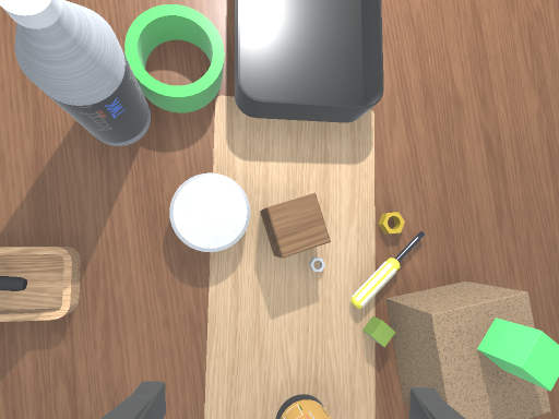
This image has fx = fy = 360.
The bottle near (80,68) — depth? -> 247 millimeters
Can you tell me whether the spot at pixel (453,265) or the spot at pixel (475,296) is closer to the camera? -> The spot at pixel (475,296)
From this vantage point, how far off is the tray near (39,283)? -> 377 millimeters
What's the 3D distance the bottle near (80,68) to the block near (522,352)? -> 420 millimeters
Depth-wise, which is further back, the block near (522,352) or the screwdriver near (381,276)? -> The screwdriver
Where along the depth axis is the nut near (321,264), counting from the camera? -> 432 millimeters
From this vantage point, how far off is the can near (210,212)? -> 383 millimeters
